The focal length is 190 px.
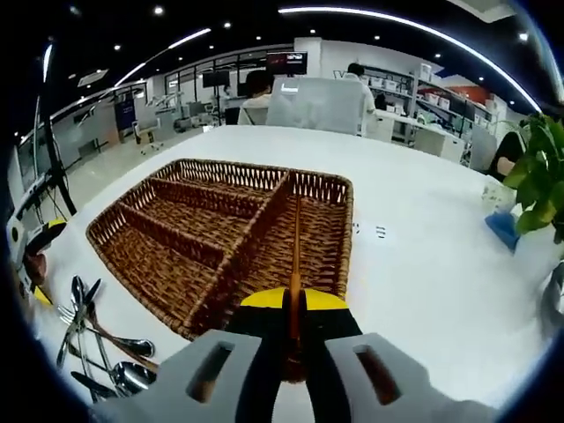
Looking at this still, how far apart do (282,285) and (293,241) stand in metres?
0.061

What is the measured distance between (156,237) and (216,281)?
142mm

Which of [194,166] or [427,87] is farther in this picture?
[427,87]

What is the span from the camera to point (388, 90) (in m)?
3.255

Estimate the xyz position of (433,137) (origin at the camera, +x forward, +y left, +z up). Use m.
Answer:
(2.021, -2.091, 1.002)

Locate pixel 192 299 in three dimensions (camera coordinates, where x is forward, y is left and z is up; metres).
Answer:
(0.148, 0.099, -0.094)

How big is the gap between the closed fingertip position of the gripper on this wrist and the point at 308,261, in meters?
0.069

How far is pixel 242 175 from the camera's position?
1.012 feet

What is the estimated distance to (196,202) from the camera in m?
0.261

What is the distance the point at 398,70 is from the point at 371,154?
14.771 ft

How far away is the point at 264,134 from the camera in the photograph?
2.171 feet

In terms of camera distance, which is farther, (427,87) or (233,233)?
(427,87)

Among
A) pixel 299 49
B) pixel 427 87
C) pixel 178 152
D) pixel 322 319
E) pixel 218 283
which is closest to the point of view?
pixel 322 319

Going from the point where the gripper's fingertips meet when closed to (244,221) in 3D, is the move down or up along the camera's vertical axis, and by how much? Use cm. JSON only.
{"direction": "up", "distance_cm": 3.3}

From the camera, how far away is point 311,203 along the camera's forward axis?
0.284 meters

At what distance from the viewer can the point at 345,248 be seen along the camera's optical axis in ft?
0.511

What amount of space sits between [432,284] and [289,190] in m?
0.246

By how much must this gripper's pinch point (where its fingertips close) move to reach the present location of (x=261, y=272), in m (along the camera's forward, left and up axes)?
(0.054, 0.043, -0.015)

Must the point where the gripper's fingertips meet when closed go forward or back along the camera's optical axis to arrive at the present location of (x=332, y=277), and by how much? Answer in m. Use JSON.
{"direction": "forward", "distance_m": 0.050}

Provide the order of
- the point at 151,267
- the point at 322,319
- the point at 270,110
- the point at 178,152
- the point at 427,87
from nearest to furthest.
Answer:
the point at 322,319 → the point at 151,267 → the point at 178,152 → the point at 270,110 → the point at 427,87

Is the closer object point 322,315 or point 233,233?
point 322,315

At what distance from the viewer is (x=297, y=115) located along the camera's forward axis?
2.639 ft

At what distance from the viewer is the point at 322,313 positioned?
78 millimetres

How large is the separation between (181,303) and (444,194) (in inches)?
21.57

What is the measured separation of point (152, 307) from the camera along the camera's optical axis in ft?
0.307

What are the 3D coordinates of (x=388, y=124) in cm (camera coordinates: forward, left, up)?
(206.7, -128.3, 106.5)

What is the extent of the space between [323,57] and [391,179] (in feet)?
15.608
